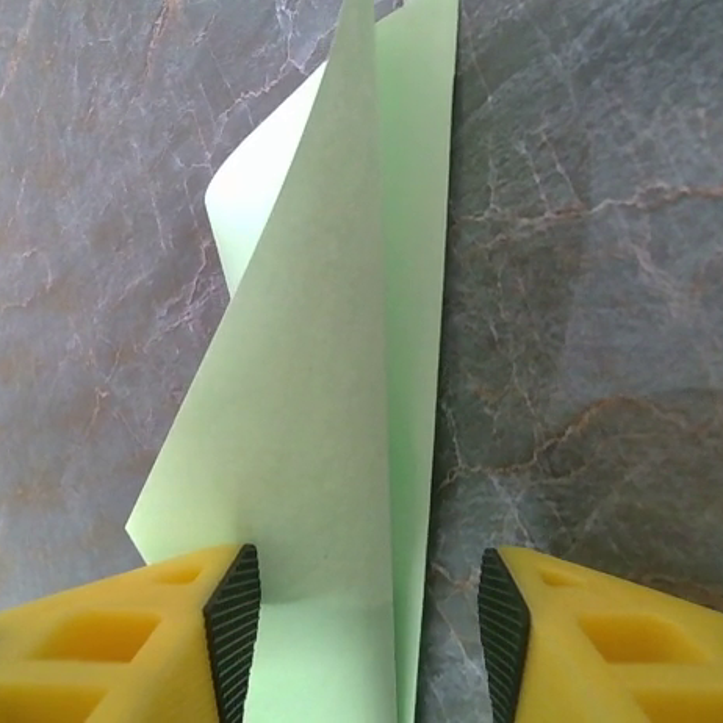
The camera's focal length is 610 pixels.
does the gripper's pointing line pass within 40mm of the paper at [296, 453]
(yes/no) Yes.
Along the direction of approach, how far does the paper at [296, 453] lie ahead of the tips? 0.7cm.
